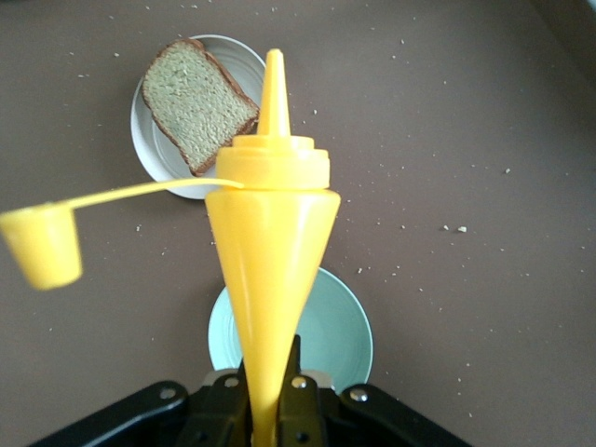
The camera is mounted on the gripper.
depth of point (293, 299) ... 4.5 inches.
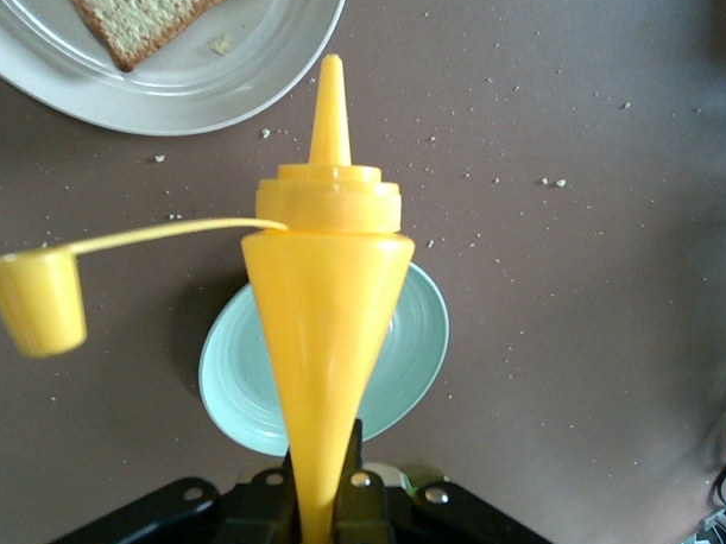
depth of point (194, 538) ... 4.1 inches.
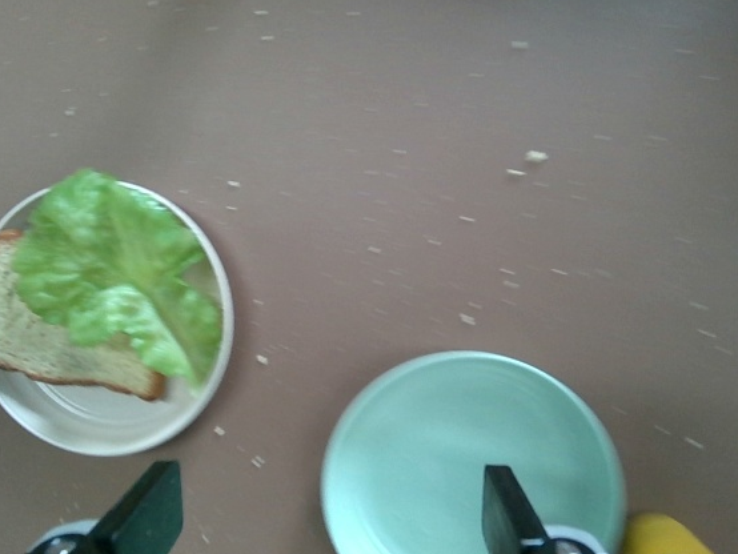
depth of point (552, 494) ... 14.0 inches.
